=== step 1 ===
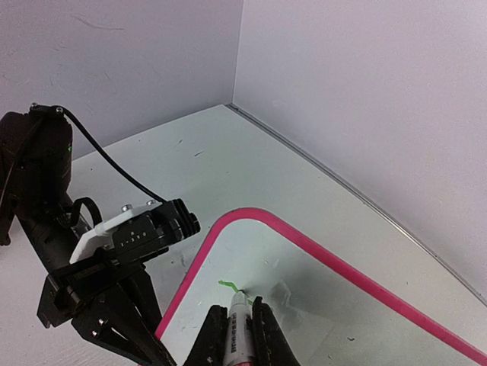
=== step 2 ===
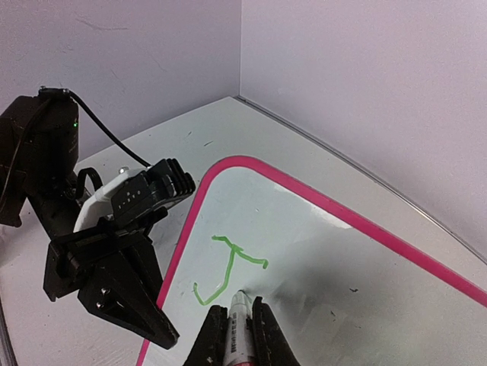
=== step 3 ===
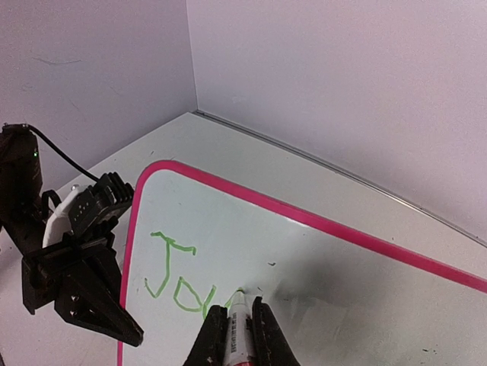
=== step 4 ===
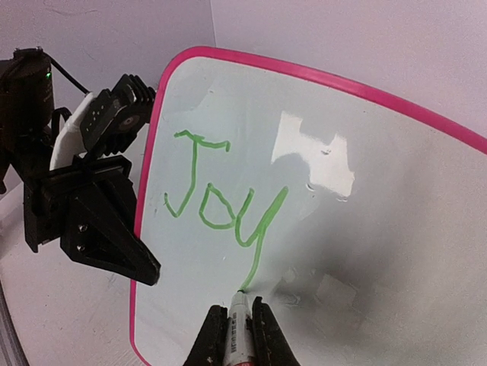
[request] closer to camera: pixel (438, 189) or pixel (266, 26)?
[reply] pixel (438, 189)
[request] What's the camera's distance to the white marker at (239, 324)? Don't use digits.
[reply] eight centimetres
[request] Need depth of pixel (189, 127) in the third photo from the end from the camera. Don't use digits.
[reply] sixty-two centimetres
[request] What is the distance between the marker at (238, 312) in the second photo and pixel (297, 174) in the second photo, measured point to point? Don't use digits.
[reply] forty-four centimetres
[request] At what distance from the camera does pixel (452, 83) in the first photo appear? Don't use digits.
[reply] thirty-one centimetres
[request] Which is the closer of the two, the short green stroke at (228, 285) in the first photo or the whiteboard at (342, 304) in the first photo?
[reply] the whiteboard
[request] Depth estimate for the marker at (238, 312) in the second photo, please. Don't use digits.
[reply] nine centimetres
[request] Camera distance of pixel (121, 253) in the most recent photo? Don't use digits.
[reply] seventeen centimetres
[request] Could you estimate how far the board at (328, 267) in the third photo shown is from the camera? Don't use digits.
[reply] twelve centimetres
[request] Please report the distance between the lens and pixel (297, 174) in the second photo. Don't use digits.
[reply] fifty-one centimetres
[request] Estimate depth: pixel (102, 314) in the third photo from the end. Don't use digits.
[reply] seventeen centimetres
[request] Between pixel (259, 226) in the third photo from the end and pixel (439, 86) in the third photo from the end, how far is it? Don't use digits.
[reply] forty-four centimetres
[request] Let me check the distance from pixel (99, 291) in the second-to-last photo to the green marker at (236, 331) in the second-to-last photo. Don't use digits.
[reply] fifteen centimetres
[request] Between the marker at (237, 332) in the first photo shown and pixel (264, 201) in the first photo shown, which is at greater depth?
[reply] pixel (264, 201) in the first photo shown
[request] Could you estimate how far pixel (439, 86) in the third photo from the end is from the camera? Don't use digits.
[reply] thirty-four centimetres
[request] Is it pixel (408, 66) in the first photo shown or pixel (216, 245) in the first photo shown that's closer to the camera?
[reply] pixel (216, 245) in the first photo shown
